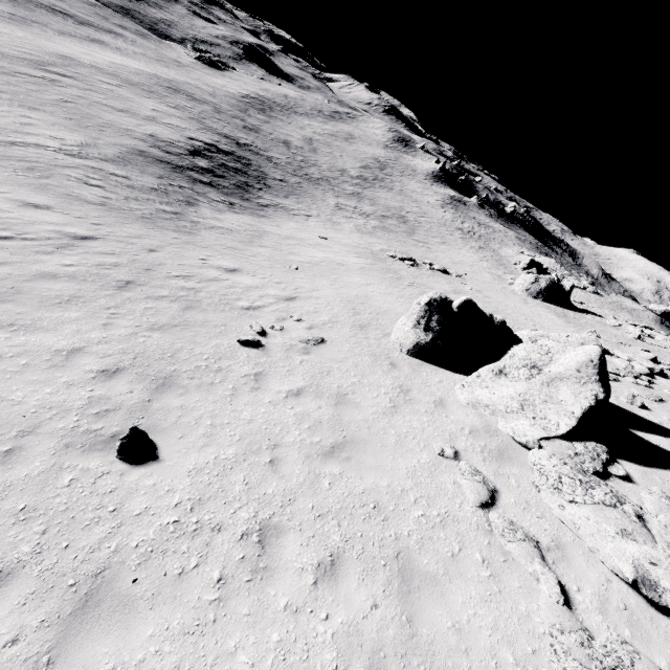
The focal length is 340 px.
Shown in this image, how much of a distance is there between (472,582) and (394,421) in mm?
3692

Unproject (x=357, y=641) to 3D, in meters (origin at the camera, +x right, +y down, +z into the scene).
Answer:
(0.29, 3.95, 4.32)

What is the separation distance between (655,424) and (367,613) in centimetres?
1203

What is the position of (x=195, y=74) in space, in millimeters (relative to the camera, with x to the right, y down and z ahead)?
(-32827, -61106, 78688)

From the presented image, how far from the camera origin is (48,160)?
1816 centimetres

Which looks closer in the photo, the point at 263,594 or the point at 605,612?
the point at 263,594

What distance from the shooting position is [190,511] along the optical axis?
5.30 meters

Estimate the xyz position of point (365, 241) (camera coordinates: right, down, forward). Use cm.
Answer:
(313, -950, 3397)

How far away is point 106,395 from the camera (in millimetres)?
6902

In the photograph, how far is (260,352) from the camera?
9.94 metres

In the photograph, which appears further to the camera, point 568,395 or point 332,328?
point 332,328

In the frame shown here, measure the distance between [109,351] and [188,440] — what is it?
3426 mm

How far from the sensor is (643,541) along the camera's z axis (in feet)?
19.9

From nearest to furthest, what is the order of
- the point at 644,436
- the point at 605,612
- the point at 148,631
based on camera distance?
the point at 148,631 → the point at 605,612 → the point at 644,436

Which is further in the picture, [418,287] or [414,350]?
[418,287]

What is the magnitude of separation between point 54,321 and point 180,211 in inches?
538

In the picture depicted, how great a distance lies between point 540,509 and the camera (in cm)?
685

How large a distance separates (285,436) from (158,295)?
7.08 metres

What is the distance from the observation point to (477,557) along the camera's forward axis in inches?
223

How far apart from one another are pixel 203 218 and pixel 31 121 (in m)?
13.1

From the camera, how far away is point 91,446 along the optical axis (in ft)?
19.0

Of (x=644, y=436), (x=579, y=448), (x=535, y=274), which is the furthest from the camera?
(x=535, y=274)

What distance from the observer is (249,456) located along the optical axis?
256 inches
